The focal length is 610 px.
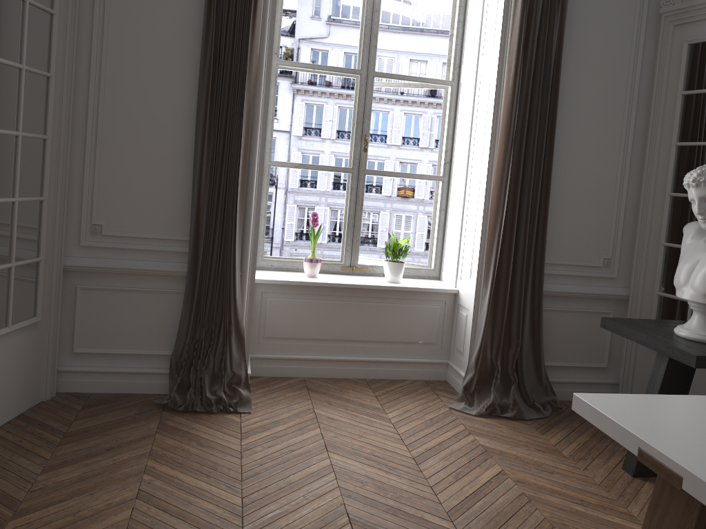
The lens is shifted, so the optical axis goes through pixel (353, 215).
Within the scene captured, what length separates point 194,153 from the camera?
3668 millimetres

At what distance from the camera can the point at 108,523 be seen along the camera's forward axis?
238 cm

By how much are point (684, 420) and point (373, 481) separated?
148cm

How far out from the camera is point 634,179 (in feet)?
14.1

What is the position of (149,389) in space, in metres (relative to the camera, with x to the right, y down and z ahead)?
(-1.25, 1.07, 3.74)

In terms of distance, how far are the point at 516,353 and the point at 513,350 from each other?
19 mm

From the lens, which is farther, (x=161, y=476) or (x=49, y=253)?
(x=49, y=253)

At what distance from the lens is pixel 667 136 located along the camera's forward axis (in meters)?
4.08

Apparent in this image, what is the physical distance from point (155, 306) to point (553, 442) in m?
2.50

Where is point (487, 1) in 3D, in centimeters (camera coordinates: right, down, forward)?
(95, -151, 429)

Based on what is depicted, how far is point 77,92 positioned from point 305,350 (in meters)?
2.23

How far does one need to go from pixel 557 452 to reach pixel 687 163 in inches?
79.8

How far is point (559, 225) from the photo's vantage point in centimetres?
421

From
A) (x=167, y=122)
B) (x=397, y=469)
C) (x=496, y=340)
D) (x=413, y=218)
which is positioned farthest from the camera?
(x=413, y=218)

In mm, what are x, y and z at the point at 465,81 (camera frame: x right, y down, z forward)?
(846, -1002, 4574)

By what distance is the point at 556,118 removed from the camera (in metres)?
4.01

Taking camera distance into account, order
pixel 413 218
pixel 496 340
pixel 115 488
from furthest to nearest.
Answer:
pixel 413 218, pixel 496 340, pixel 115 488

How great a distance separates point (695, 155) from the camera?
3.90 m

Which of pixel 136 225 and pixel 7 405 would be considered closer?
pixel 7 405

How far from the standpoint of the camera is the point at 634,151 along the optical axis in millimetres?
4282

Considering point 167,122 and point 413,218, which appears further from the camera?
point 413,218

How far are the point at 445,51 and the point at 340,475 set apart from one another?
5.72 m

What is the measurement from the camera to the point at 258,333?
13.9 feet
